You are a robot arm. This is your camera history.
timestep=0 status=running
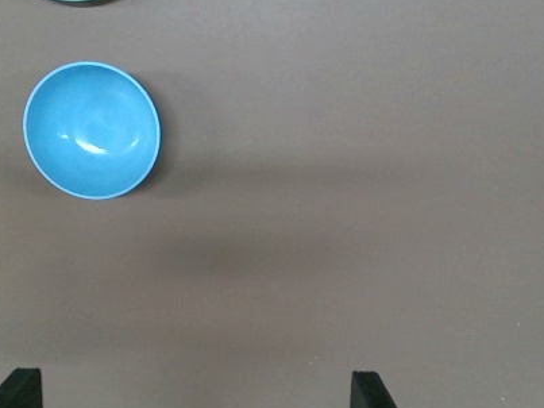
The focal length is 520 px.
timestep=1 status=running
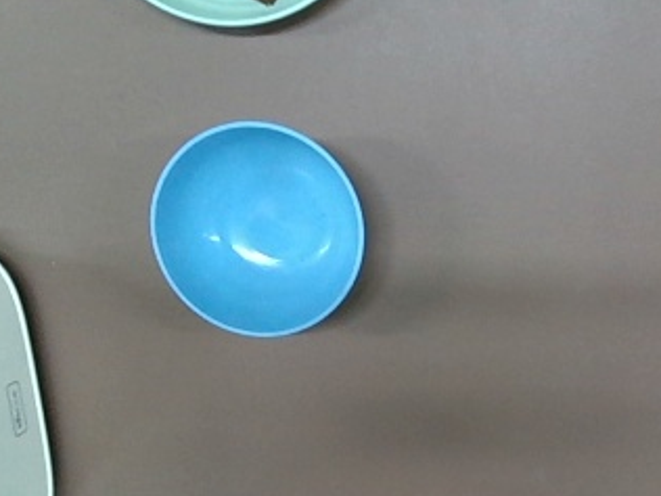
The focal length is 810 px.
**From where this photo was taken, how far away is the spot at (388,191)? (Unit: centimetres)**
55.7 cm

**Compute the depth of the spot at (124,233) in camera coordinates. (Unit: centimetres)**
59.9 cm

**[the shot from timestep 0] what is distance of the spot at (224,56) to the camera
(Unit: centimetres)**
53.2 cm

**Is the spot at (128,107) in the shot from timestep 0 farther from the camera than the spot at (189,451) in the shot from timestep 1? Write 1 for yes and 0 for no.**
0

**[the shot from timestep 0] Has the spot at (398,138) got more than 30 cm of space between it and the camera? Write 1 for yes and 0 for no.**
1

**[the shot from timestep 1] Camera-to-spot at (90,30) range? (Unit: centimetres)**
58.0 cm

